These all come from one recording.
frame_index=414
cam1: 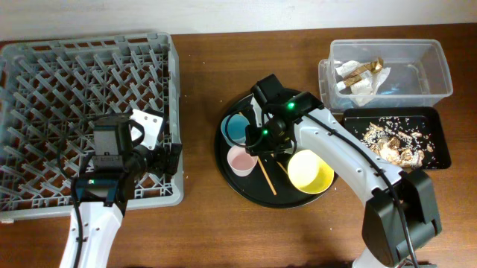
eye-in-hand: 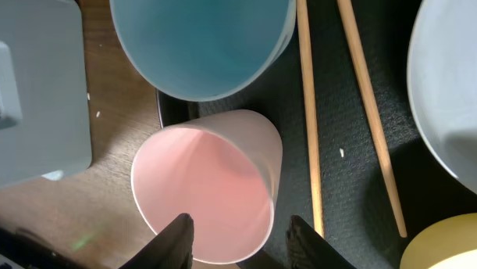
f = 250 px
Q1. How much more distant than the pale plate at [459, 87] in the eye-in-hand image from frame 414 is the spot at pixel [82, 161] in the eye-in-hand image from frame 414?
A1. Depth difference is 11.8 centimetres.

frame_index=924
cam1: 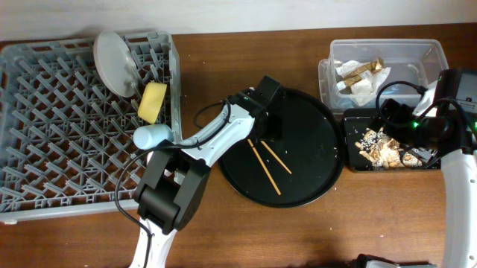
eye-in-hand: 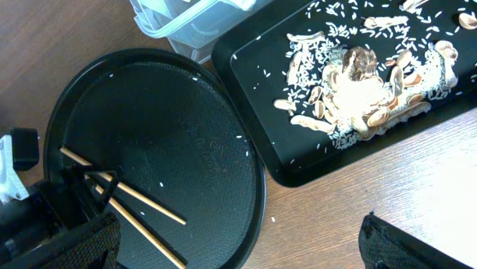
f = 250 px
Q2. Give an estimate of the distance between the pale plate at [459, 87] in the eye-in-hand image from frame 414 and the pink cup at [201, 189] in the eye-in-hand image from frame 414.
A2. ~16.1 centimetres

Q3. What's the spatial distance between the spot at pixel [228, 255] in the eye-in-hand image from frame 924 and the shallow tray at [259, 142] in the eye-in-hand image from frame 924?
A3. My estimate is 16.5 centimetres.

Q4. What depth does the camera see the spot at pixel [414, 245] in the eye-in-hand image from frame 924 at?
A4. Its depth is about 6.9 centimetres.

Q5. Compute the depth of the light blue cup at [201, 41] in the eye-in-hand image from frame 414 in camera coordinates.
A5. Looks like 15.2 centimetres.

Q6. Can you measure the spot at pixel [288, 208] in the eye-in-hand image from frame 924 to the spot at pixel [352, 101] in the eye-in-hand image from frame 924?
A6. Around 15.0 centimetres.

